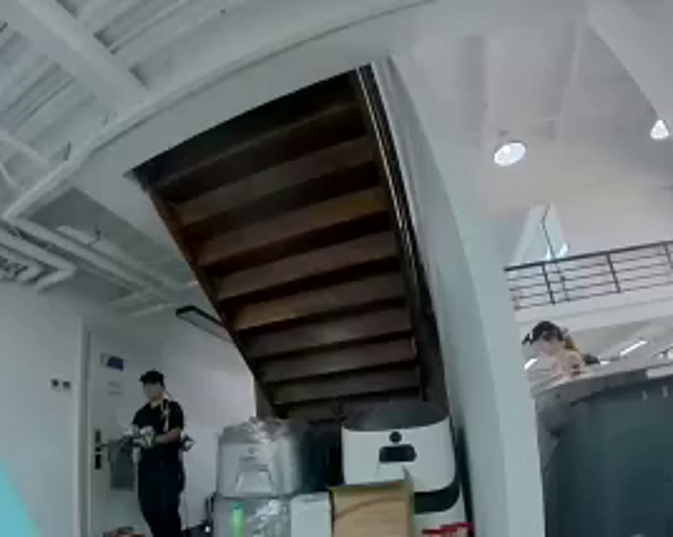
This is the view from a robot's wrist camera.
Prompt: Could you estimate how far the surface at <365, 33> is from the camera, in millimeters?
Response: Estimated at 1490 mm.

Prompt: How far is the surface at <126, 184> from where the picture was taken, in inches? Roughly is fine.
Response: Maybe 74 in.

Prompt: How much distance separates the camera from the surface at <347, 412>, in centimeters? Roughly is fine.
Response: It's about 283 cm away.

